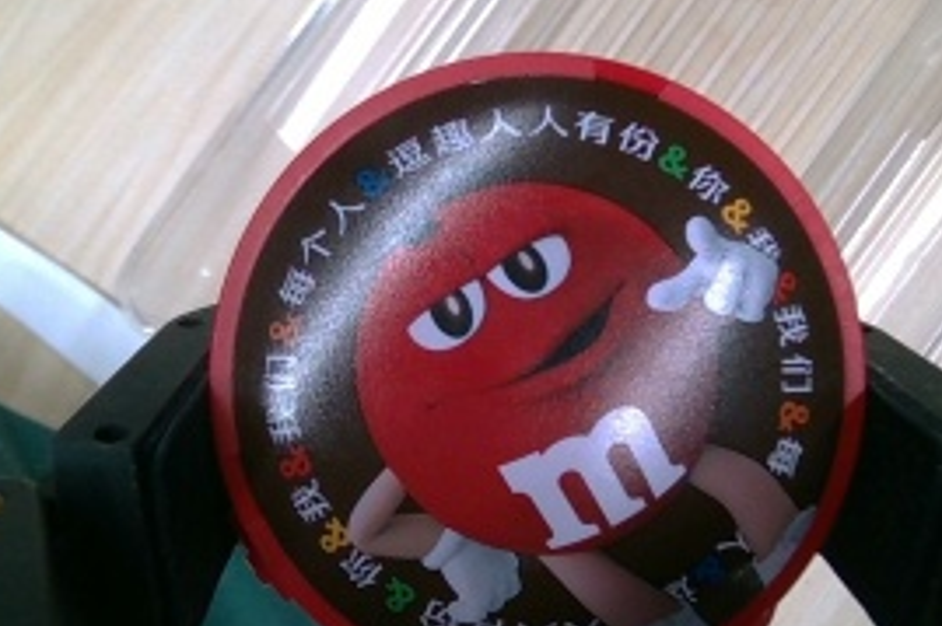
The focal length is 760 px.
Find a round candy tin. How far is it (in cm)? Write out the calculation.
Pixel: (541, 333)
Edges: (211, 377), (859, 377)
Span in pixels = 859 - 211 = 648 px
Physical span: about 6.5 cm
Distance from the camera = focal length * physical span / span in pixels = 760 * 6.5 / 648 = 7.6 cm
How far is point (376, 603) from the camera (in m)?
0.076
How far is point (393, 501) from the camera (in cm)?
7.5
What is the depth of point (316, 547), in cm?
7.6
